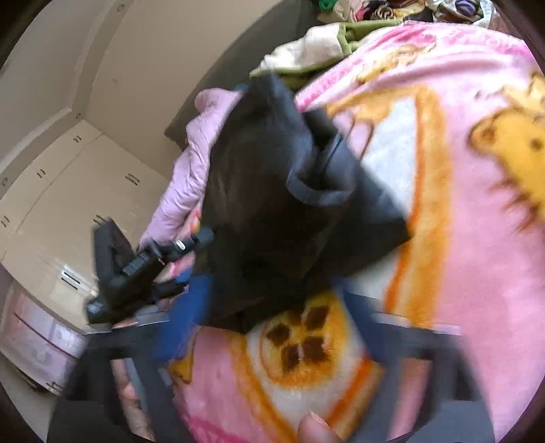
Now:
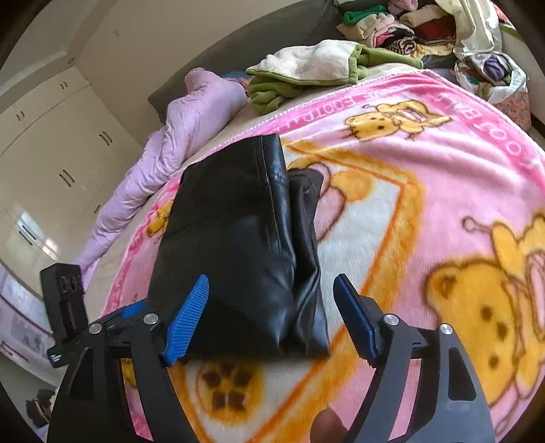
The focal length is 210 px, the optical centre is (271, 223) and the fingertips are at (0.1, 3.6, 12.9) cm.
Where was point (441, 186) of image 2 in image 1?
[447, 81]
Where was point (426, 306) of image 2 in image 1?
[481, 156]
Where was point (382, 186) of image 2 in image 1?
[399, 101]
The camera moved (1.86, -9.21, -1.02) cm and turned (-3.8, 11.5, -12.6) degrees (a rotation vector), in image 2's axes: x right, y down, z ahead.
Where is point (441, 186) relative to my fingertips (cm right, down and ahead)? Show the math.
Same point in image 1: (447, 81)
Lens distortion: too large to triangulate
Depth by eye: about 18.4 cm
Right of the camera: about 20.2 cm
Down from the camera: about -4.4 cm
Offset = (right, down, depth) - fingertips = (20.2, -4.4, 18.4) - (0.1, 3.6, 12.9) = (20.1, -8.0, 5.5) cm
If I closed now, would that point be between the fingertips? no
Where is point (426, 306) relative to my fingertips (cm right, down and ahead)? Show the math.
Same point in image 1: (481, 156)
Lens distortion: too large to triangulate
Depth by eye: about 12.7 cm
Right of the camera: about 12.8 cm
Down from the camera: about 6.9 cm
Offset = (right, down, depth) - fingertips = (12.8, 6.9, 12.7) - (0.1, 3.6, 12.9) = (12.7, 3.3, -0.2) cm
If I closed now, would that point be between the fingertips? no
